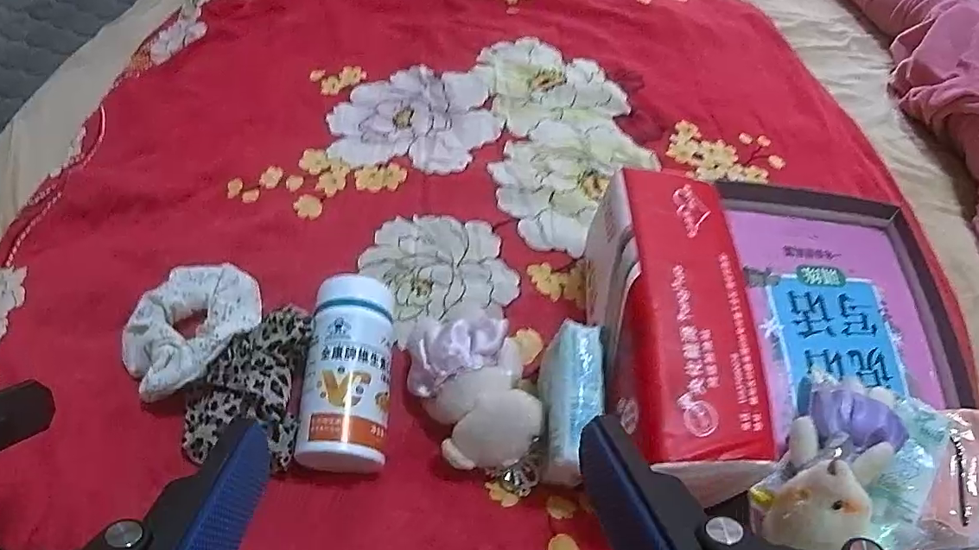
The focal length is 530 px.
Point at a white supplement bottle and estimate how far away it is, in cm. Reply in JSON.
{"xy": [344, 403], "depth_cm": 26.7}
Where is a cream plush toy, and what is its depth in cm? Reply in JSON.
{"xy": [464, 364], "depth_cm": 28.2}
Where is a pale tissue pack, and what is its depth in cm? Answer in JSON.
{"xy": [574, 364], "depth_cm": 25.6}
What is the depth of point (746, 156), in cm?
41.4
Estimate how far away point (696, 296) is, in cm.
23.9
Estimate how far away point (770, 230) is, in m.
0.354
